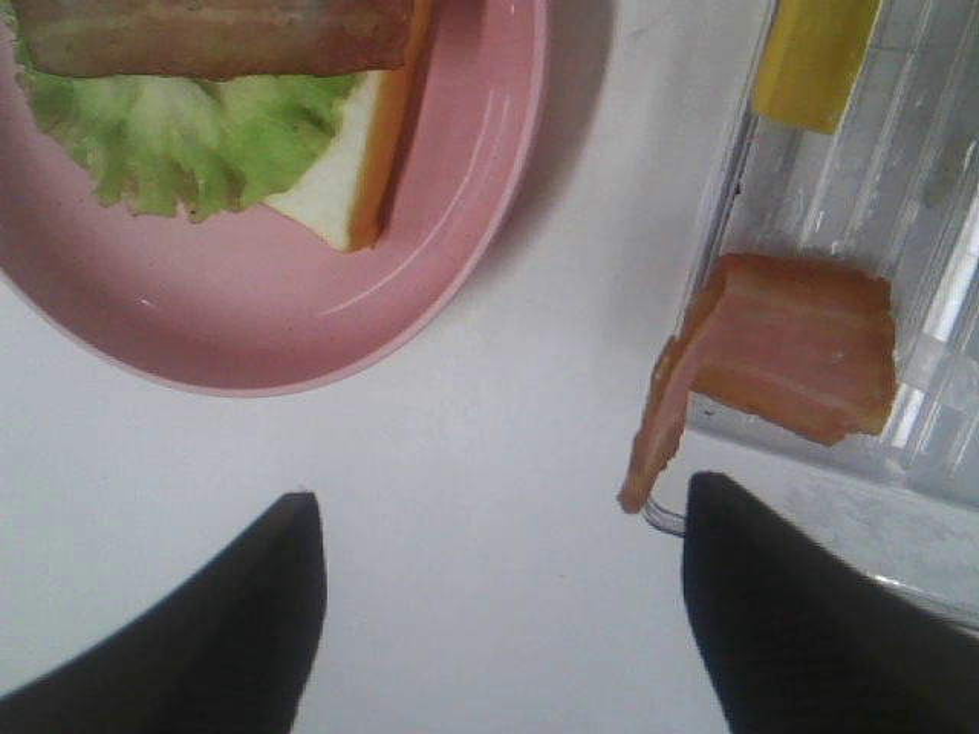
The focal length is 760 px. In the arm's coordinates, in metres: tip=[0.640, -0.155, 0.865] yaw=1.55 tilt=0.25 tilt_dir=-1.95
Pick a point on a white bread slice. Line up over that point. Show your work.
White bread slice: at (338, 194)
Where the gripper would land: (573, 339)
Gap right in the image ~ -0.066 m
Gap up in the image ~ 0.043 m
Image right, in the arm's axes = (cos(yaw), sin(yaw)) = (cos(1.55), sin(1.55)) = (0.021, 1.000)
Image up, in the arm's axes = (-sin(yaw), cos(yaw)) = (-1.000, 0.021)
Move = gap right * image right + gap up * image up = -0.066 * (0.021, 1.000) + 0.043 * (-1.000, 0.021) = (-0.044, -0.065) m
Goal = tip + move = (0.640, -0.155) + (-0.044, -0.065) = (0.596, -0.220) m
Distance to move = sqrt((-0.044)**2 + (-0.065)**2) = 0.078 m
Lined up before moving (within 0.02 m)? 0.078 >= 0.02, so no
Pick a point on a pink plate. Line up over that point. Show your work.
Pink plate: at (233, 305)
Where the gripper would land: (573, 339)
Gap right in the image ~ -0.113 m
Gap up in the image ~ 0.004 m
Image right, in the arm's axes = (cos(yaw), sin(yaw)) = (cos(1.55), sin(1.55)) = (0.021, 1.000)
Image up, in the arm's axes = (-sin(yaw), cos(yaw)) = (-1.000, 0.021)
Move = gap right * image right + gap up * image up = -0.113 * (0.021, 1.000) + 0.004 * (-1.000, 0.021) = (-0.006, -0.113) m
Goal = tip + move = (0.640, -0.155) + (-0.006, -0.113) = (0.634, -0.268) m
Distance to move = sqrt((-0.006)**2 + (-0.113)**2) = 0.113 m
Lined up before moving (within 0.02 m)? 0.113 >= 0.02, so no
